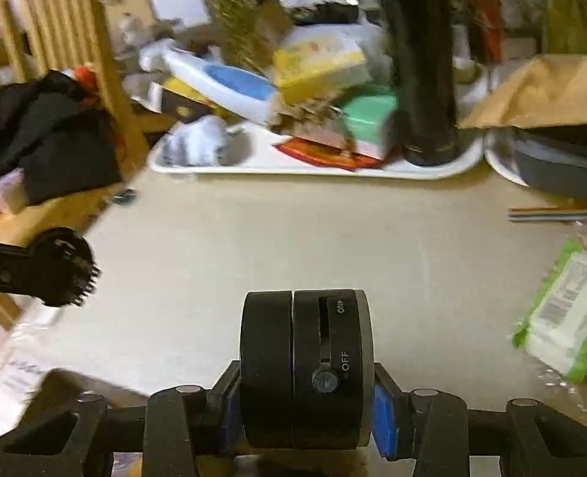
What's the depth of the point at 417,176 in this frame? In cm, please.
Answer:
about 43.1 cm
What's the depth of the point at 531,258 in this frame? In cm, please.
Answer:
about 34.4 cm
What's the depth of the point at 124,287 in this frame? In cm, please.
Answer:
about 45.1 cm
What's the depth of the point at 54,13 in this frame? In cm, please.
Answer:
about 81.0 cm
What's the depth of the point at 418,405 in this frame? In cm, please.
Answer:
about 9.3 cm
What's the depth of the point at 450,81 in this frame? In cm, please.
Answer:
about 40.0 cm
